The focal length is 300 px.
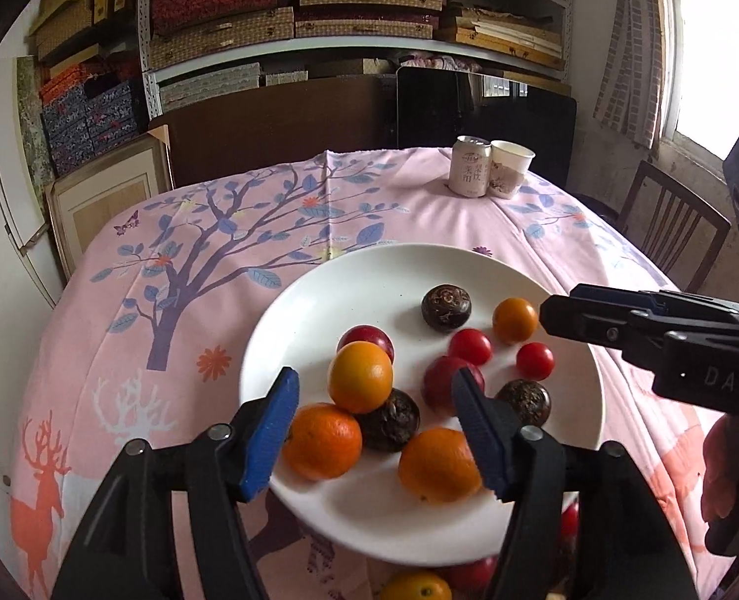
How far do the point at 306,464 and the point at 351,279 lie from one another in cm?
16.4

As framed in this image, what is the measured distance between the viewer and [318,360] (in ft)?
0.731

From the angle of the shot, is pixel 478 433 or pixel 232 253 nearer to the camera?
pixel 478 433

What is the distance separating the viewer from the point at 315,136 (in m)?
1.005

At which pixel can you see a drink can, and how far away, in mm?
(470,166), 410 mm

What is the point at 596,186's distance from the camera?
1.155 meters

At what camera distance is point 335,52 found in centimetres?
90.1

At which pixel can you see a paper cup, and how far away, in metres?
[510, 169], 0.408 metres

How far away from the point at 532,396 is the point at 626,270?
0.300 meters

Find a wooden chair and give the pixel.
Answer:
(675,225)

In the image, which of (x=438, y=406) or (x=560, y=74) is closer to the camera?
(x=438, y=406)

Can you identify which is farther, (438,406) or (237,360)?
(237,360)

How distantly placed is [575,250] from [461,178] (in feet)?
0.666

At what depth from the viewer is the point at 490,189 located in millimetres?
456

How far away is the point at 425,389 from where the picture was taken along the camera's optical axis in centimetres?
18.1

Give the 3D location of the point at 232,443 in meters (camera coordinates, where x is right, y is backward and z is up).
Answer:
(-0.038, -0.072, -0.040)

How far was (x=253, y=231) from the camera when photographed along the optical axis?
37.8cm

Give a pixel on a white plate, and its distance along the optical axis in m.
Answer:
(329,294), 0.254 m

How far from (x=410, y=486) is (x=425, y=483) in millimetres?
11

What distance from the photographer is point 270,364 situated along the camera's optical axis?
199 mm

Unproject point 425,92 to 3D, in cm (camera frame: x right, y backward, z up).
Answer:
(20.5, -92.0, 76.8)
